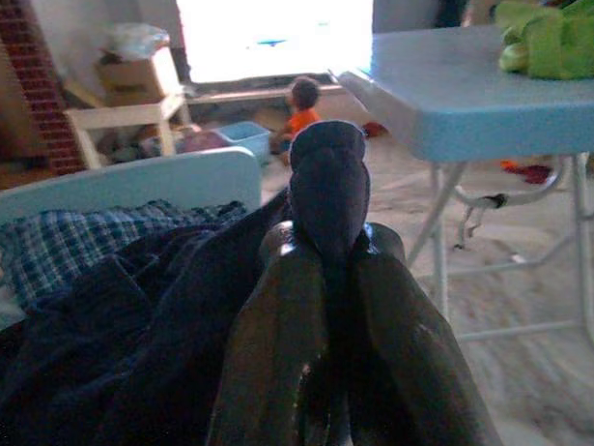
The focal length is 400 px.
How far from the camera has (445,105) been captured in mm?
327

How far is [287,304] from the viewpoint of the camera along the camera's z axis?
6.3 centimetres

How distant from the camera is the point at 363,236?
3.22 inches

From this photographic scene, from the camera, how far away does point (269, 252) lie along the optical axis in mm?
82

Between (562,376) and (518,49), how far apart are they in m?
0.844

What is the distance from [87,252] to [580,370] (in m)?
1.087

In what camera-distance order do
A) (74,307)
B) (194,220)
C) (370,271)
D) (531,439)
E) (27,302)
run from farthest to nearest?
(531,439), (194,220), (27,302), (74,307), (370,271)

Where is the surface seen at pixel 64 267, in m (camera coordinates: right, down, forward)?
(-0.230, 0.044, 0.390)

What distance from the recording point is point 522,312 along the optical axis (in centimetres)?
109.8

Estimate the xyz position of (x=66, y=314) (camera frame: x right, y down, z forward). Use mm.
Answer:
(-179, 71, 307)

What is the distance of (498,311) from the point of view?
3.644 ft

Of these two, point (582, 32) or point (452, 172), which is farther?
point (452, 172)

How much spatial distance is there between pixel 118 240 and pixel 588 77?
498 mm

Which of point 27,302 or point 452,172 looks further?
point 452,172

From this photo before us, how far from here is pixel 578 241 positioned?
857 millimetres

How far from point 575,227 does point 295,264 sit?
1.000 m

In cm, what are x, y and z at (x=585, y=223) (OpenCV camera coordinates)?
(63.1, 0.2, 84.2)

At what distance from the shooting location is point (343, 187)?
3.19 inches

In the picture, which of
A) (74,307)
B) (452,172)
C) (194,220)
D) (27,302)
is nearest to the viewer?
(74,307)

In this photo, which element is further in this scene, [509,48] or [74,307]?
[509,48]

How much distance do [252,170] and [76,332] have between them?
0.347 metres

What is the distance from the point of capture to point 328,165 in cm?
8.3

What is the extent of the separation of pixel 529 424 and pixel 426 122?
822 millimetres
